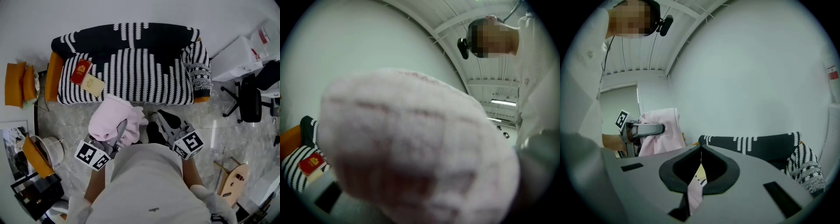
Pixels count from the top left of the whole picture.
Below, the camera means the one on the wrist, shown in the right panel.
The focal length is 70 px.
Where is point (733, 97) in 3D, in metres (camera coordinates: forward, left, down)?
(0.770, -0.415, -0.178)

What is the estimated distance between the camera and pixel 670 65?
1.614 m

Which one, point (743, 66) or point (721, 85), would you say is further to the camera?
point (721, 85)

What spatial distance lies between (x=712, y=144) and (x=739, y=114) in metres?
0.683

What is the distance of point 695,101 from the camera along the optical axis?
1.290 metres

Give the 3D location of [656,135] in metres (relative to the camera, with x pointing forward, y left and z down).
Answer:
(0.159, 0.126, 0.066)

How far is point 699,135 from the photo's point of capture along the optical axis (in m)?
1.376

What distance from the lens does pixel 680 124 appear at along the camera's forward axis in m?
1.857

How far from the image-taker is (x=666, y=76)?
6.462 ft

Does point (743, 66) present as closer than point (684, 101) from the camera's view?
Yes

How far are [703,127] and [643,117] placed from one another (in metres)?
1.122

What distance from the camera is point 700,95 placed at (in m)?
1.152

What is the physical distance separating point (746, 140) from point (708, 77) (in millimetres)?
1042

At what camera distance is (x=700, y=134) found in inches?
52.00

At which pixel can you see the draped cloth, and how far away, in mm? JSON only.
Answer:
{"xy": [672, 133], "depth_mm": 168}

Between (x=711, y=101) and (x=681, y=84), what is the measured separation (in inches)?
37.60

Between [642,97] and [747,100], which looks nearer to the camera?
[747,100]

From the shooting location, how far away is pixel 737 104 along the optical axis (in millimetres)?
749
